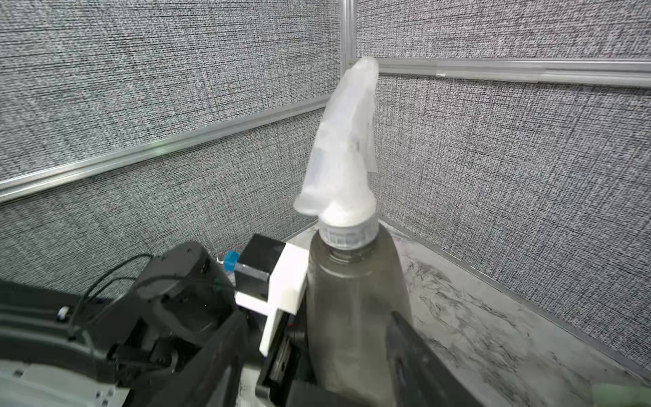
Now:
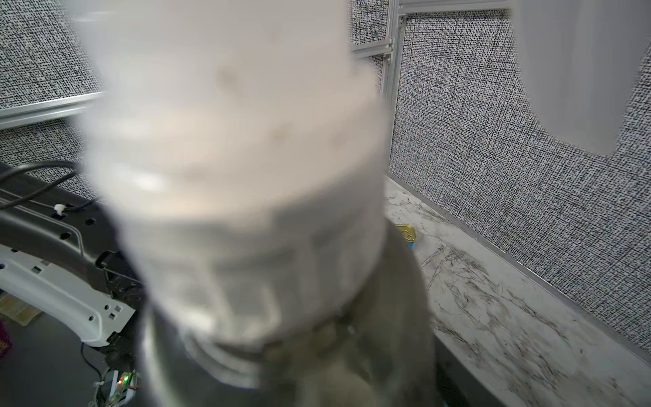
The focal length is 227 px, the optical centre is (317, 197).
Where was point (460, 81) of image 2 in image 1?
[406, 124]
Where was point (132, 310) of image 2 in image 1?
[126, 392]
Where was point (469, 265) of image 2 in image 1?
[435, 277]
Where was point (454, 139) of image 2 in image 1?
[407, 170]
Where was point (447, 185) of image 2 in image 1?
[406, 208]
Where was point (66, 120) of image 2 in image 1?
[29, 195]
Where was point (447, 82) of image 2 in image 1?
[395, 124]
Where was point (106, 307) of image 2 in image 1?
[98, 395]
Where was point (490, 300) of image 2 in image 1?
[456, 305]
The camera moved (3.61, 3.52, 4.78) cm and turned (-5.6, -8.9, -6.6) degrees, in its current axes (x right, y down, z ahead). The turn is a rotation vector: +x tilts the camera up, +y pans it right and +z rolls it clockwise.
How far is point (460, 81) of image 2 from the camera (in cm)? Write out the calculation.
Same point in image 1: (406, 124)
Lens distortion: small, but non-square pixels can throw off triangulation
Estimated depth: about 54.3 cm
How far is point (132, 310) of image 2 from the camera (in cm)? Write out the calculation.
Same point in image 1: (126, 392)
Lens distortion: small, but non-square pixels can throw off triangulation
Estimated depth: about 33.3 cm
